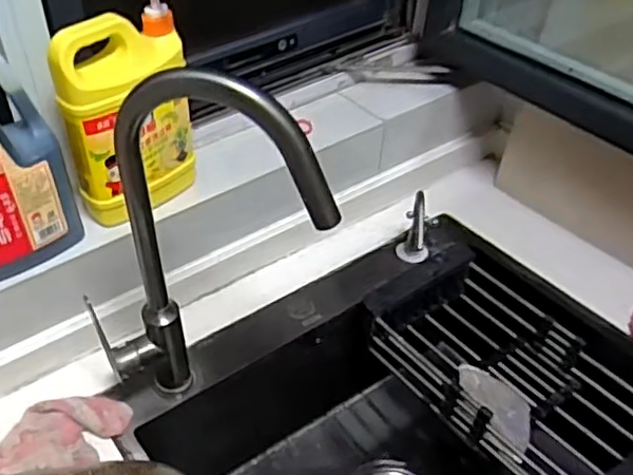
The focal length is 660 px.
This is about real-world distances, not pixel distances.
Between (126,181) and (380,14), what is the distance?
650mm

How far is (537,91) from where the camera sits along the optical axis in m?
0.903

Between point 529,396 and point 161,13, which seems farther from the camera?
point 529,396

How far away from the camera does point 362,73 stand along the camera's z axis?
1.027 m

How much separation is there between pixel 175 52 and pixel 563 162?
535 millimetres

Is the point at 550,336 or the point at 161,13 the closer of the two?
the point at 161,13

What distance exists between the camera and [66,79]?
631mm

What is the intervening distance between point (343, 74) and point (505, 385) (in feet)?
1.621

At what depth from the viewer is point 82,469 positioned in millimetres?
437

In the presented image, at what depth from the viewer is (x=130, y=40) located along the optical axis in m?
0.665

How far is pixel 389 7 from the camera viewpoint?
3.529 ft

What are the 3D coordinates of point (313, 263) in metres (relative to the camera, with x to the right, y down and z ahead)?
(-0.008, 0.039, 0.919)

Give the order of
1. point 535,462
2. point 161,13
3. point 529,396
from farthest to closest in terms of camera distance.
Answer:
1. point 529,396
2. point 535,462
3. point 161,13

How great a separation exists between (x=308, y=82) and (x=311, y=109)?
1.46 inches

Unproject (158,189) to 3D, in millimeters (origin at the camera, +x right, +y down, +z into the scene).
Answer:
(-187, -55, 754)

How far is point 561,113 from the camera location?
2.932 feet

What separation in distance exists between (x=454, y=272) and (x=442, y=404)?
0.681 ft

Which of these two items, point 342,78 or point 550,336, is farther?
point 342,78

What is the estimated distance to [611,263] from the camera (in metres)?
0.910

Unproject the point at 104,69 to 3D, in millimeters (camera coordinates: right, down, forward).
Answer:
(-215, -168, 652)

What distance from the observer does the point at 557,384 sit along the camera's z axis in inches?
33.92

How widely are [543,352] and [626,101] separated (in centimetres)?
31.2

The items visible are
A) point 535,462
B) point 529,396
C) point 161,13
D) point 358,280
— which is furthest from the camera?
point 358,280
